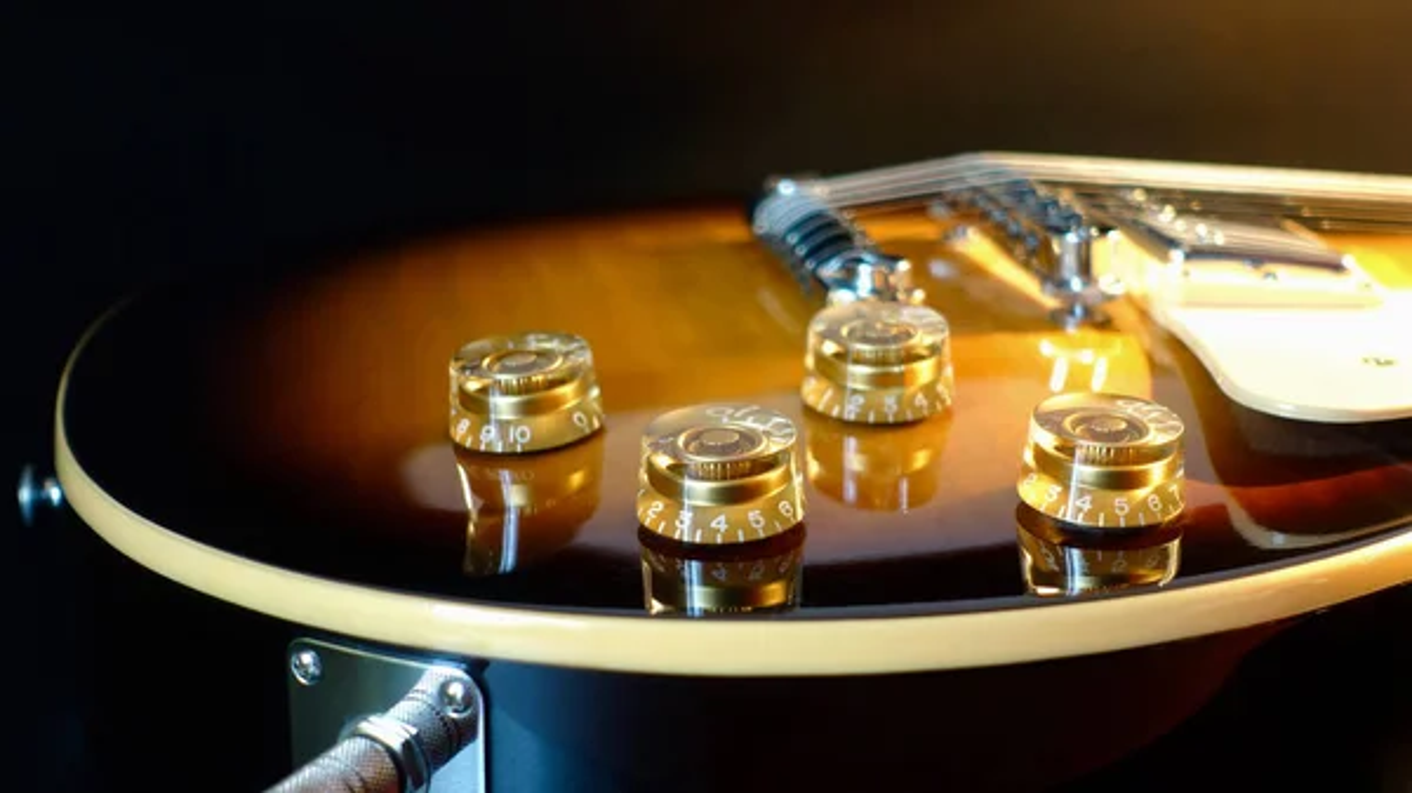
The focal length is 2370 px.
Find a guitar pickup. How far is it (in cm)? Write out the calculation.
Pixel: (1229, 262)
Edges: (1109, 243), (1377, 288)
Span in pixels = sqrt((1377 - 1109)^2 + (288 - 243)^2) = 272 px
True span ≈ 5.4 cm
Distance = focal length * true span / span in pixels = 2370 * 5.4 / 272 = 47.1 cm
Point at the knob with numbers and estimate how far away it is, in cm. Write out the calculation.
Pixel: (721, 474)
Edges: (641, 478), (796, 471)
Span in pixels = sqrt((796 - 641)^2 + (478 - 471)^2) = 155 px
True span ≈ 2.4 cm
Distance = focal length * true span / span in pixels = 2370 * 2.4 / 155 = 36.7 cm
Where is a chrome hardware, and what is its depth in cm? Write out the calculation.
Pixel: (829, 248)
Edges: (761, 201), (918, 302)
Span in pixels = sqrt((918 - 761)^2 + (302 - 201)^2) = 187 px
True span ≈ 4.0 cm
Distance = focal length * true span / span in pixels = 2370 * 4.0 / 187 = 50.7 cm
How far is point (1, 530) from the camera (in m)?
0.611
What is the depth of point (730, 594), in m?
0.354
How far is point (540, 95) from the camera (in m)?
0.644
